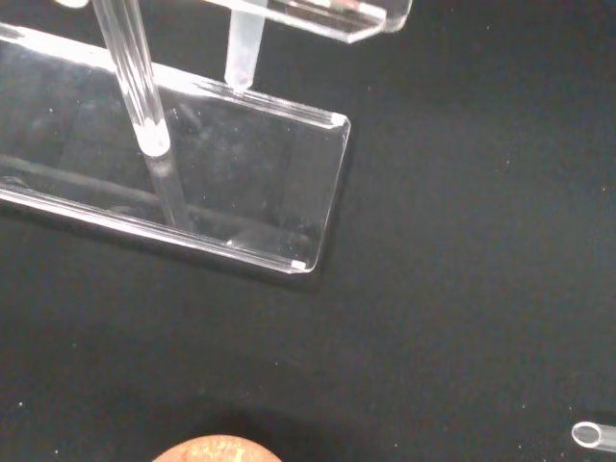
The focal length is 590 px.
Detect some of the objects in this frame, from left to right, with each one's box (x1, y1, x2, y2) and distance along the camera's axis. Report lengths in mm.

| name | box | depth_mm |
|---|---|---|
| translucent plastic tube | [93, 0, 170, 157] | 218 |
| translucent plastic tube | [572, 422, 616, 452] | 288 |

